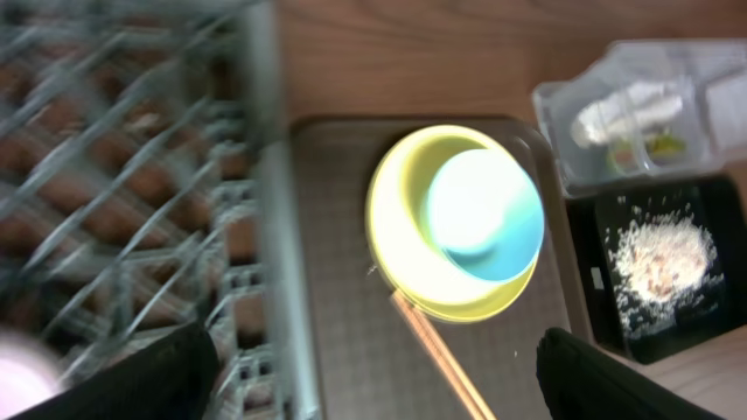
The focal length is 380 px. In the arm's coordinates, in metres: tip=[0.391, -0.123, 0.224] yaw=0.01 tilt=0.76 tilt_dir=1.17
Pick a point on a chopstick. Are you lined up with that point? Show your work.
Chopstick: pixel (418, 322)
Going straight down, the gripper lands at: (291, 318)
Offset right in the picture ≈ 0.129 m
Offset up in the picture ≈ -0.010 m
Picture right, in the arm's axes = (cos(yaw), sin(yaw)) = (cos(0.01), sin(0.01)) = (1.000, 0.010)
Picture up, in the arm's axes = (-sin(yaw), cos(yaw)) = (-0.010, 1.000)
Move = offset right × picture right + offset up × picture up = 0.129 × (1.000, 0.010) + (-0.010) × (-0.010, 1.000) = (0.129, -0.009) m
New position = tip + move = (0.391, -0.123) + (0.129, -0.009) = (0.520, -0.132) m
Distance to move = √(0.129² + (-0.009)²) = 0.129 m
Lined up (within 0.02 m)? 0.129 ≥ 0.02, so no
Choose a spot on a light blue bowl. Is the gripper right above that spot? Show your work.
Light blue bowl: pixel (483, 205)
Going straight down, the gripper lands at: (291, 318)
Offset right in the picture ≈ 0.204 m
Offset up in the picture ≈ 0.106 m
Picture right, in the arm's axes = (cos(yaw), sin(yaw)) = (cos(0.01), sin(0.01)) = (1.000, 0.010)
Picture up, in the arm's axes = (-sin(yaw), cos(yaw)) = (-0.010, 1.000)
Move = offset right × picture right + offset up × picture up = 0.204 × (1.000, 0.010) + 0.106 × (-0.010, 1.000) = (0.203, 0.108) m
New position = tip + move = (0.391, -0.123) + (0.203, 0.108) = (0.594, -0.015) m
Distance to move = √(0.203² + 0.108²) = 0.230 m
Lined up (within 0.02 m)? 0.230 ≥ 0.02, so no
